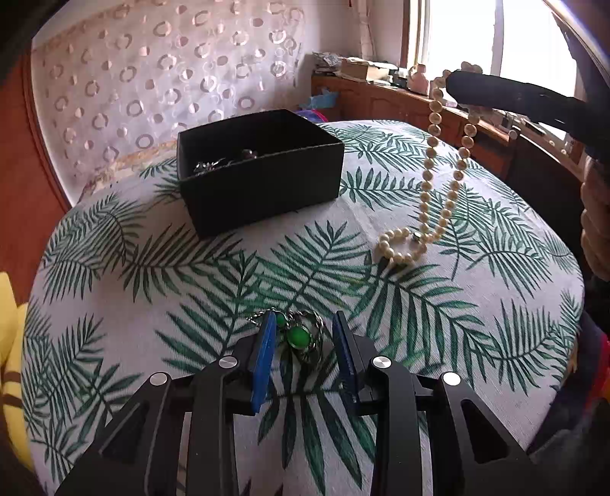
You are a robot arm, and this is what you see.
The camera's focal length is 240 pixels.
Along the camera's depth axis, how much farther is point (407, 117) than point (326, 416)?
109.3 cm
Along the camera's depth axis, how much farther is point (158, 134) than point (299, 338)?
134.6 cm
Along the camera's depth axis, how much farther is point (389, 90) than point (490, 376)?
108.6 cm
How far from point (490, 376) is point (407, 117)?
156.1 cm
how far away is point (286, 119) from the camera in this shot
23.5 cm
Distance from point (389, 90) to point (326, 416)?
171.9 cm
